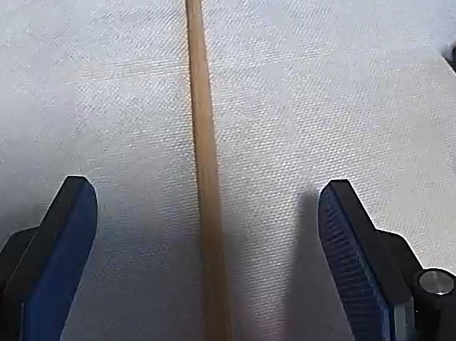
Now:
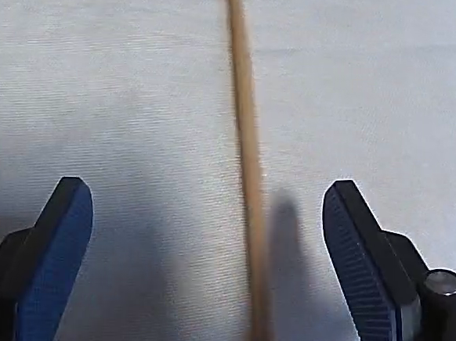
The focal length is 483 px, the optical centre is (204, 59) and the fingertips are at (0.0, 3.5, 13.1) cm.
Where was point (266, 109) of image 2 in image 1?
[230, 136]
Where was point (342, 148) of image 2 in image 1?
[317, 173]
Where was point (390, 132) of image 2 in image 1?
[376, 150]
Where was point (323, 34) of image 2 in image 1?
[298, 44]
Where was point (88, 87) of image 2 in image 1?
[34, 128]
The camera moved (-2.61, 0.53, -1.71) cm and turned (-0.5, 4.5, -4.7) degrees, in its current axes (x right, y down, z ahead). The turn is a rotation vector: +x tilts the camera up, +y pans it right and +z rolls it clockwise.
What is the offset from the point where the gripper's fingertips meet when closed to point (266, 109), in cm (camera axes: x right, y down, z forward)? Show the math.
Same point in image 1: (230, 136)
Lens distortion: small
Without the rotation = (230, 136) rotated by (0.5, -4.5, 4.7) degrees = (186, 132)
Parallax in x = 186 - 266 = -80 px
Pixels from centre = 186 - 204 = -18 px
Depth = (focal length * move right - pixels from centre * move ahead) / parallax = (483 * (-2.61) - (-18) * (-1.71)) / (-80) = (-1260.63 - 30.78) / (-80) = -1291.41 / (-80) = 16.1 cm
Right of the camera = (x - centre x) * depth / focal length = (266 - 204) * 16.1 / 483 = 2.1 cm
Down from the camera = (y - centre y) * depth / focal length = (109 - 59) * 16.1 / 483 = 1.7 cm
From the fingertips = (right, down, depth) - fingertips = (2.1, 1.7, 16.1) - (0.0, 3.5, 13.1) = (2.1, -1.8, 3.0) cm
Between the fingers? no
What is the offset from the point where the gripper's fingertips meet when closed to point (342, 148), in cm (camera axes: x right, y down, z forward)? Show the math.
Same point in image 1: (317, 173)
Lens distortion: small
Without the rotation = (317, 173) rotated by (0.5, -4.5, 4.7) degrees = (268, 174)
Parallax in x = 268 - 342 = -74 px
Pixels from centre = 268 - 204 = 64 px
Depth = (focal length * move right - pixels from centre * move ahead) / parallax = (483 * (-2.61) - 64 * (-1.71)) / (-74) = (-1260.63 - (-109.44)) / (-74) = -1151.19 / (-74) = 15.6 cm
Right of the camera ≈ 4.6 cm
Down from the camera ≈ 3.0 cm
From the fingertips = (right, down, depth) - fingertips = (4.6, 3.0, 15.6) - (0.0, 3.5, 13.1) = (4.6, -0.5, 2.5) cm
Between the fingers? no
